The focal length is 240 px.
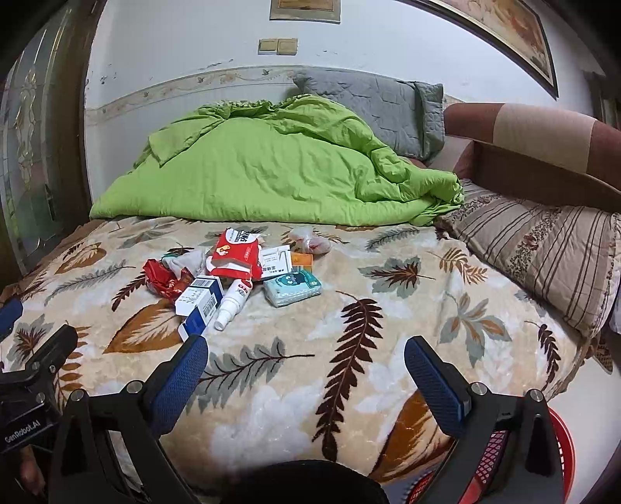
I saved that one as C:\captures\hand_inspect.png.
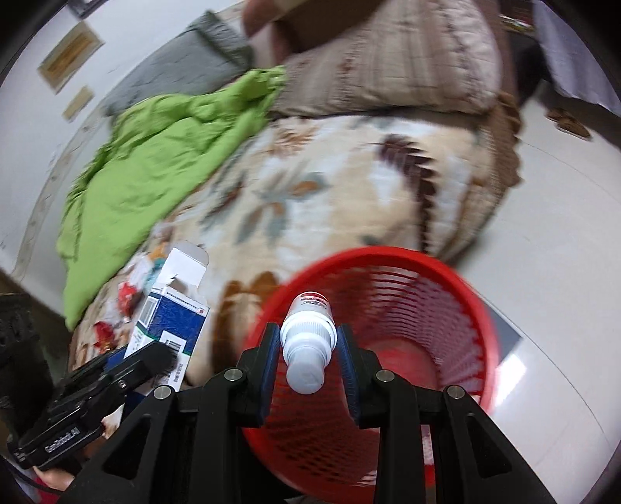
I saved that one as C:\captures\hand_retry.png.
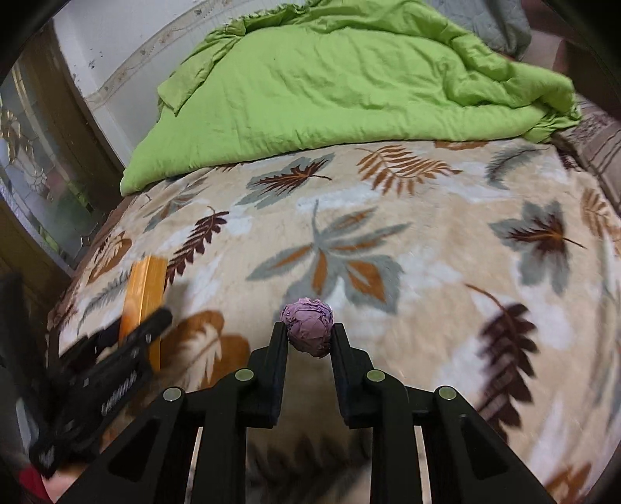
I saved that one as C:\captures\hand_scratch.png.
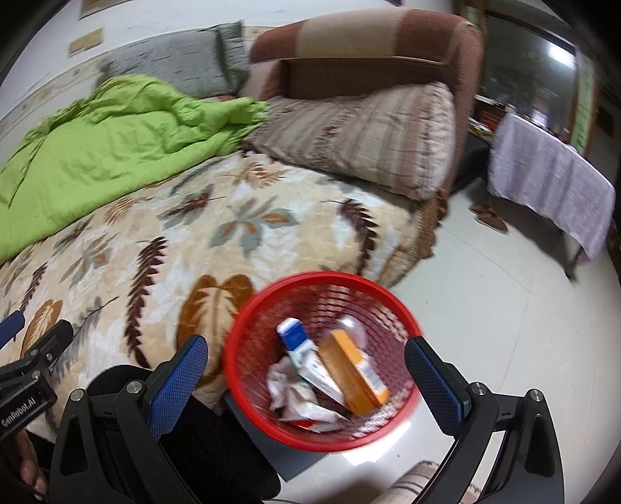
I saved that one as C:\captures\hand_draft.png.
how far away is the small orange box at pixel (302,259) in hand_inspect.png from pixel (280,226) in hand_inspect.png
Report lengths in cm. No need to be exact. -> 22 centimeters
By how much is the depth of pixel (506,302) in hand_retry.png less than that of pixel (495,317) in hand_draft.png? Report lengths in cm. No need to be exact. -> 29 centimeters
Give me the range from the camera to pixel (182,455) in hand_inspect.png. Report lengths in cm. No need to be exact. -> 14 centimeters
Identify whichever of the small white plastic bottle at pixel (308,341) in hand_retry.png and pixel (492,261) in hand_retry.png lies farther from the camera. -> pixel (492,261) in hand_retry.png
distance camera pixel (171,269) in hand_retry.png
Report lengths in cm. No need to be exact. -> 16 centimeters
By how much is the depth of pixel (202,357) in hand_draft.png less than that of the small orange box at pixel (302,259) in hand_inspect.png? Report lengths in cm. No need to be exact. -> 31 centimeters
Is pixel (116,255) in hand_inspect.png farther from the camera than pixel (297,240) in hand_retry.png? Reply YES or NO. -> YES
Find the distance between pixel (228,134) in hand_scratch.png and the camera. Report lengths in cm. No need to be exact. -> 43 centimeters
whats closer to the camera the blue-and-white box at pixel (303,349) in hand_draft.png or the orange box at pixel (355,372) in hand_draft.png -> the orange box
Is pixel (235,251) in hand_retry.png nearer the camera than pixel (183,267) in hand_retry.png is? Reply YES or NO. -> NO
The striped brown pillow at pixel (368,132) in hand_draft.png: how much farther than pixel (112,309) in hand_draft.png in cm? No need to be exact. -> 20 centimeters
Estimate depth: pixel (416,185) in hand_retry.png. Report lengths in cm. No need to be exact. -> 25 centimeters
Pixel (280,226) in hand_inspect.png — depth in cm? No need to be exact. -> 60 centimeters
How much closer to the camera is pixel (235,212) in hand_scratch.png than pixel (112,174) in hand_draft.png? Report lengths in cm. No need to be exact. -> 17 centimeters
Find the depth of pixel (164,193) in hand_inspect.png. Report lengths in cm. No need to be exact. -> 61 centimeters
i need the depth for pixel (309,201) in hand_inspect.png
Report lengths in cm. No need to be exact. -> 65 centimeters
